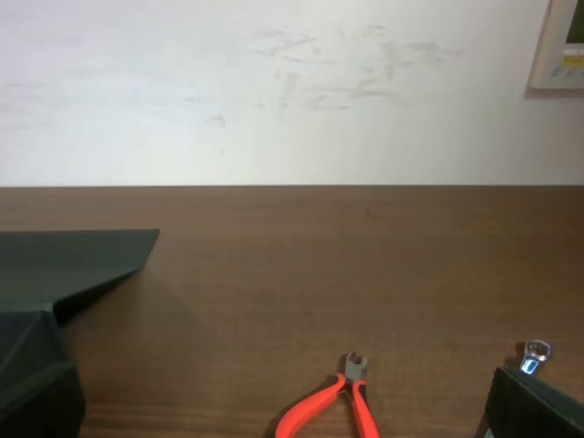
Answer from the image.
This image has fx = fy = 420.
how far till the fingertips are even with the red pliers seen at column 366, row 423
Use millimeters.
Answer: 123mm.
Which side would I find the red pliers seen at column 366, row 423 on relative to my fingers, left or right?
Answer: From what I can see, right.
